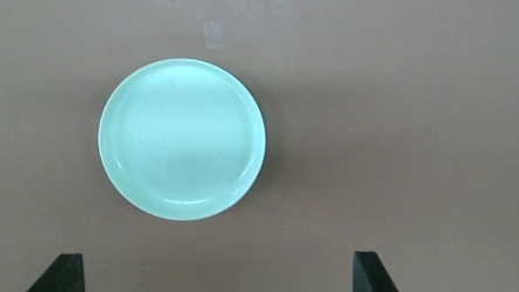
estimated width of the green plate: 0.185 m.
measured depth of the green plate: 0.522 m.
